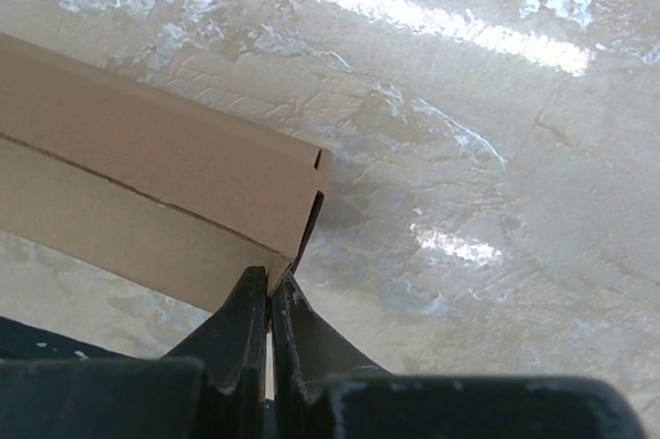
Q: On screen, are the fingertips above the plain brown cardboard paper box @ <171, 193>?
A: no
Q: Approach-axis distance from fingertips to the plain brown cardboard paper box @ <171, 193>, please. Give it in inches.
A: 0.5 inches
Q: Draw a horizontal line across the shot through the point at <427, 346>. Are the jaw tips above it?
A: yes
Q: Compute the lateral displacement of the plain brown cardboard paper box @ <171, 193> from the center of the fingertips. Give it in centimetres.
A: left 2.7 centimetres
